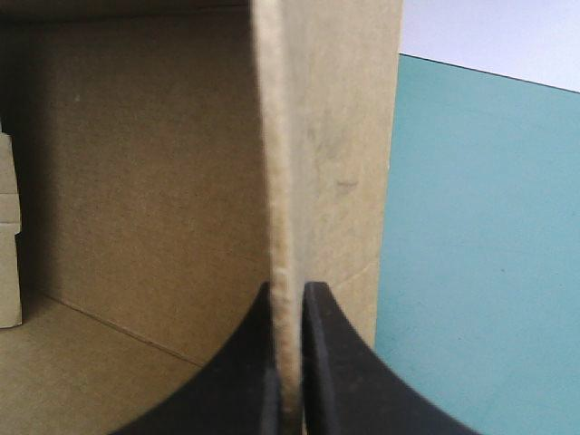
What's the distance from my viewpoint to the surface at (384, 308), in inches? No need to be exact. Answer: 16 inches
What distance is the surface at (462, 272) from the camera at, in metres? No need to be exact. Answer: 0.41 metres
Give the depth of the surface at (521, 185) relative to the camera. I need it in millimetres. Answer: 434 millimetres
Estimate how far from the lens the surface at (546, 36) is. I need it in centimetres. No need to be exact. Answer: 50 centimetres
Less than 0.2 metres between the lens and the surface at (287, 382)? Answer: yes
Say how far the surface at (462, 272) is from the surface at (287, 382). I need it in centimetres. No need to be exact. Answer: 35 centimetres
